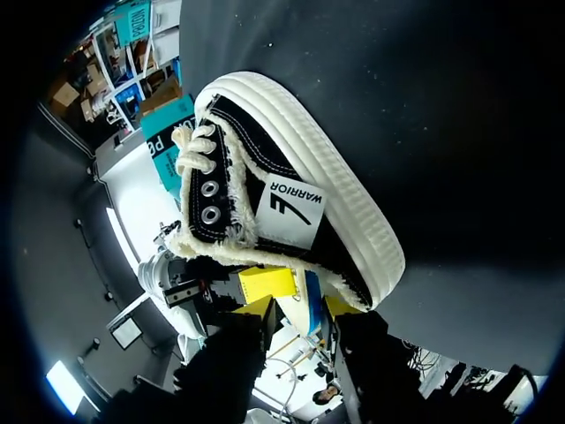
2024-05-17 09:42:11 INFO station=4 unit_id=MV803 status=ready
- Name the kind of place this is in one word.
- Workshop
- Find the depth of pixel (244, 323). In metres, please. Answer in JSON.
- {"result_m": 0.07}
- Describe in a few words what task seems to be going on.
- Handling a shoe, perhaps inserting something
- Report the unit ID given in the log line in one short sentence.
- The unit ID is MV803.
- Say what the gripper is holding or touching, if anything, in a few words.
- A blue and cream item at a shoe's opening
